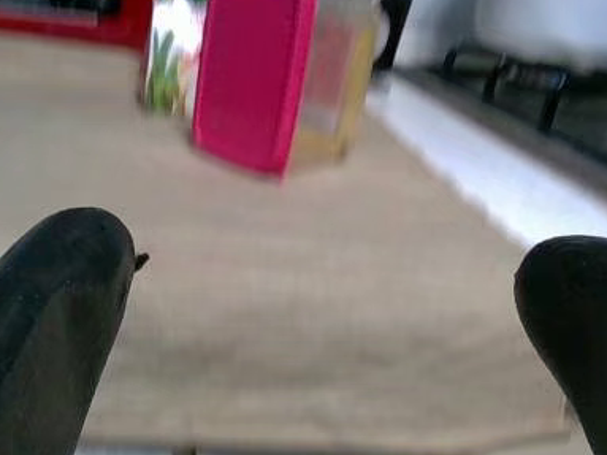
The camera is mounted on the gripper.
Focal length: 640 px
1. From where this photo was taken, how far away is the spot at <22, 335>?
0.064 metres
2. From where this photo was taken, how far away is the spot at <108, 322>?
0.091 metres
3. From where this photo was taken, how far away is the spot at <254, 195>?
0.263 metres
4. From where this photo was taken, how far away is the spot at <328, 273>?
0.215 metres
